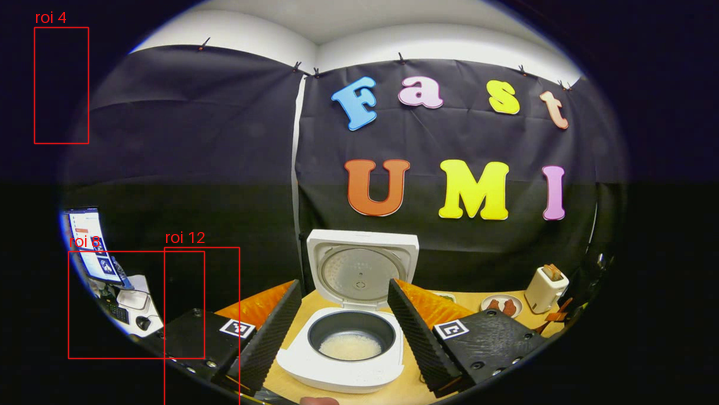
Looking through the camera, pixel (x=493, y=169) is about 26.5 in away.
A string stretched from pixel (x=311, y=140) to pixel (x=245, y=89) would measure 19.4 in.
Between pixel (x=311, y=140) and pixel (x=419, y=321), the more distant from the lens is pixel (x=311, y=140).
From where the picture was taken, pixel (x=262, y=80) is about 27.0 in away.
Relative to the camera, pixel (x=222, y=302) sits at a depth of 24.4 in.
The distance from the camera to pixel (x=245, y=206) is 29.4 in.
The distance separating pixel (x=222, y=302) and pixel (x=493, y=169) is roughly 57.3 in.
